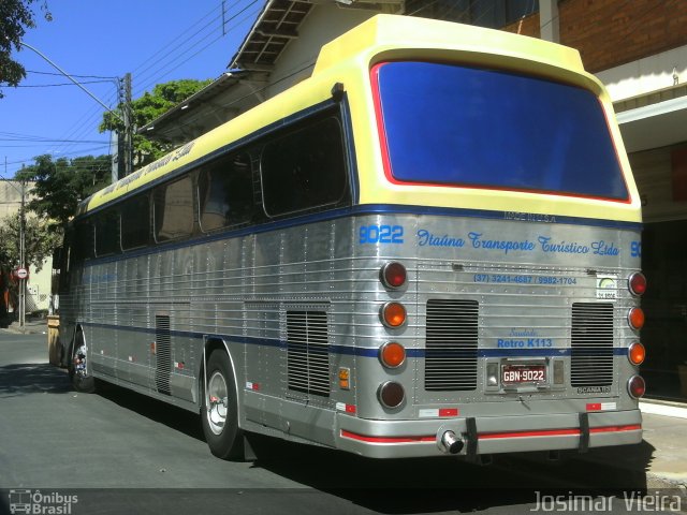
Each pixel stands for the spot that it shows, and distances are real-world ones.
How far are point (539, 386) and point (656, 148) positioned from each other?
6508 mm

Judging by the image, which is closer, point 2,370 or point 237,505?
point 237,505

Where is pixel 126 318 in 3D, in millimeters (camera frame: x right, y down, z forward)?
(-3172, 885, 10500)

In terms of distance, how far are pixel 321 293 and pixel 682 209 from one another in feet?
22.7

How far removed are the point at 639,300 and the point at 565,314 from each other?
85 centimetres

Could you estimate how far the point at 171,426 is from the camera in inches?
379

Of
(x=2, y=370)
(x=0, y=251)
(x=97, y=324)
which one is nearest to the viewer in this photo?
(x=97, y=324)

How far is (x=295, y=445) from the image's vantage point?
816 cm

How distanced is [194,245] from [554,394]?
432 centimetres

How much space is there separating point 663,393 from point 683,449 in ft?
11.3

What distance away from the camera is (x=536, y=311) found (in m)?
5.65

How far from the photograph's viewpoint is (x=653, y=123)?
905cm

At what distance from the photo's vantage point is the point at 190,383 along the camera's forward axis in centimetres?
810

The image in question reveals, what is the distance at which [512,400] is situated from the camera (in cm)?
546

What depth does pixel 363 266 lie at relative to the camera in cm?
517

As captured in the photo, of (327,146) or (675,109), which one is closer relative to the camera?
(327,146)

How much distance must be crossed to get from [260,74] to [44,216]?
29.6 metres

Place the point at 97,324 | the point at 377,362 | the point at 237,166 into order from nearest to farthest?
1. the point at 377,362
2. the point at 237,166
3. the point at 97,324

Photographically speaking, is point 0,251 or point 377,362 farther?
point 0,251

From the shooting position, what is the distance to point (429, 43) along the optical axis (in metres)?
5.62

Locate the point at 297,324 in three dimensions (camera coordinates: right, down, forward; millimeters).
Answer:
(-380, 559, 5996)

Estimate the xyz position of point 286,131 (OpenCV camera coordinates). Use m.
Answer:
(-0.50, -1.10, 6.27)

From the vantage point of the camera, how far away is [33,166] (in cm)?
3638
